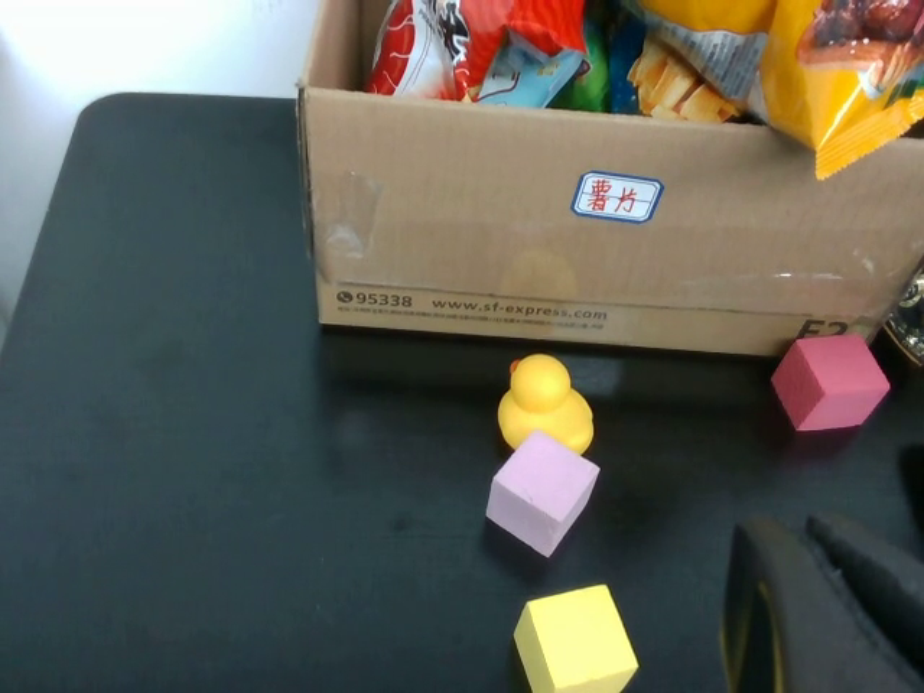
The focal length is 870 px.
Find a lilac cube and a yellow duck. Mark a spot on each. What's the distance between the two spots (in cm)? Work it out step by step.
Lilac cube: pixel (543, 493), depth ≈ 39.8 cm
Yellow duck: pixel (546, 404), depth ≈ 43.7 cm
Offset in the image plane ≈ 3.9 cm
Depth offset = 43.7 − 39.8 = 3.9 cm
Distance = √(offset in the image plane² + depth offset²) = √(3.9² + 3.9²) = 5.5 cm
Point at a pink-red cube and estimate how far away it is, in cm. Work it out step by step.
Position in the image: (829, 384)
Edges: (806, 338), (852, 426)
Size in the image = √((852 − 806)² + (426 − 338)²) = 99 px
Actual size ≈ 5.6 cm
Distance = focal length × actual size ÷ size in the image = 870 × 5.6 ÷ 99 = 49.2 cm
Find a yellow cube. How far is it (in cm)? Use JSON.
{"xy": [576, 643], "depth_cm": 35.2}
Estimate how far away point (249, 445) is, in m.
0.445
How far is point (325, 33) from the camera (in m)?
0.417
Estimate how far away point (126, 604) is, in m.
0.386
